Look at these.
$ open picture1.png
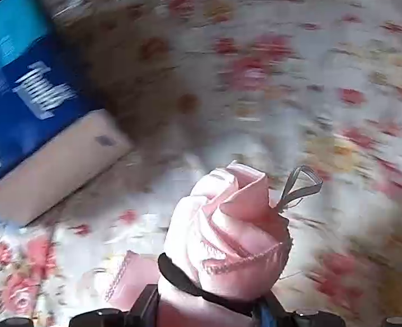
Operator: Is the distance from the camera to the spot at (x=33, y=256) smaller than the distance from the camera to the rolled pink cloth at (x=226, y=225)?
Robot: no
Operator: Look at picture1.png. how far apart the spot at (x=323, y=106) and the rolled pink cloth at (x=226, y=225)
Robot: approximately 0.147 m
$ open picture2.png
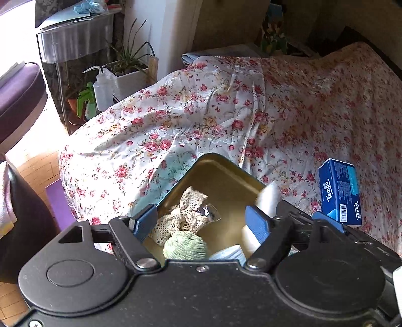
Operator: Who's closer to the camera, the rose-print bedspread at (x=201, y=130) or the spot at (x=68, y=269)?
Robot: the spot at (x=68, y=269)
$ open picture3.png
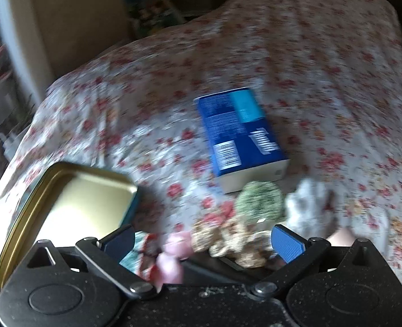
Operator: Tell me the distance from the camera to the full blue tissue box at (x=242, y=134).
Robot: approximately 0.276 m
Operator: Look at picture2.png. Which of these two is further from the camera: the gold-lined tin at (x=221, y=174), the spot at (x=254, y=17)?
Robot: the spot at (x=254, y=17)
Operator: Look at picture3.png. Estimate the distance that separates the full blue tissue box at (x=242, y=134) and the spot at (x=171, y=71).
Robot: approximately 0.265 m
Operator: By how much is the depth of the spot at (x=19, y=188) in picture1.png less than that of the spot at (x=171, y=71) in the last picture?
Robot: 0.220 m
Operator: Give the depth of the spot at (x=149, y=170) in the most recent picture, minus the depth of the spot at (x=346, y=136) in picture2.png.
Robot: -0.146 m
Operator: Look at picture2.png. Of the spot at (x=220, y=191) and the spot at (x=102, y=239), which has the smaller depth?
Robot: the spot at (x=102, y=239)
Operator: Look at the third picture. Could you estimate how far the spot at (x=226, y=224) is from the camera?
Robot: approximately 0.225 m
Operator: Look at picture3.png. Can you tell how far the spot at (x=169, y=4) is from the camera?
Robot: approximately 0.747 m
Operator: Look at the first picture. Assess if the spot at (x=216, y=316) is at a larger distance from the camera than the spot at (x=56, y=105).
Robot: no
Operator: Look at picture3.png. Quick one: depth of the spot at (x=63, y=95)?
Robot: approximately 0.383 m
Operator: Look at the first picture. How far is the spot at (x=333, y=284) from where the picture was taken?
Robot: approximately 0.191 m
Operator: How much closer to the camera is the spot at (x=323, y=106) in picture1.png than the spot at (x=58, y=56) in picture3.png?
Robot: 0.209 m
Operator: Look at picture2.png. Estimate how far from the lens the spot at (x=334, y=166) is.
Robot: approximately 0.346 m
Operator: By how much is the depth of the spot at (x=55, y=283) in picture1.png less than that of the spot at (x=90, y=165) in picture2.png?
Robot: 0.077 m
